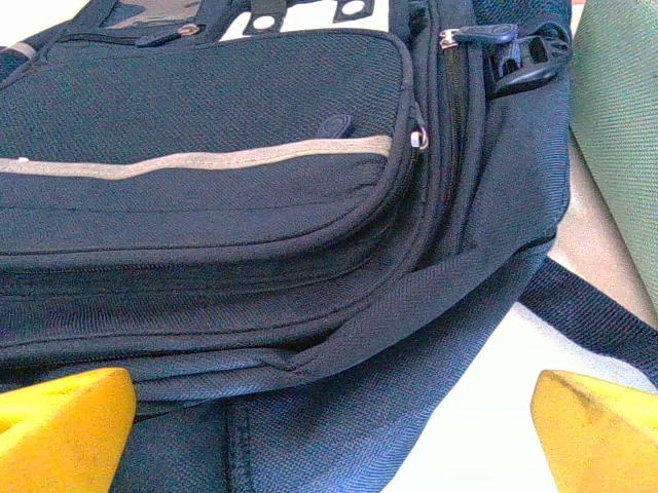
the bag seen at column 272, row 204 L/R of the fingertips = left
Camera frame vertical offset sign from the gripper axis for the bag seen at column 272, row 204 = up
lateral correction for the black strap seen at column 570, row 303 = 4 inches right
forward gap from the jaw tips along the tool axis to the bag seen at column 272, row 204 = 2 inches
